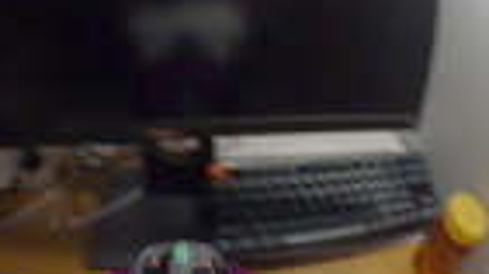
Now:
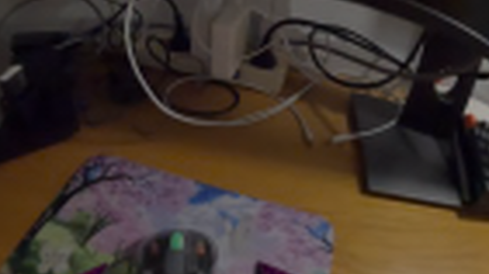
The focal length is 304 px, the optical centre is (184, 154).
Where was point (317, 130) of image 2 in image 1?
[65, 217]
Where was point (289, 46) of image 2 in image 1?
hidden
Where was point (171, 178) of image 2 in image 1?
out of view
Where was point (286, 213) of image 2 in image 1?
out of view
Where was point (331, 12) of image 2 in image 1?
hidden
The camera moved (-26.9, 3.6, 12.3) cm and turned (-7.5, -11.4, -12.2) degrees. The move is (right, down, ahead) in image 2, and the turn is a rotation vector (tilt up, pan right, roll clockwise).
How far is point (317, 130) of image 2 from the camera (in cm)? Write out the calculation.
In image 1: (65, 217)
Lens distortion: too large to triangulate
Depth: about 35.8 cm
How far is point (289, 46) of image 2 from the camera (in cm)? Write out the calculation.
In image 1: hidden, so can't triangulate
Depth: about 42.7 cm
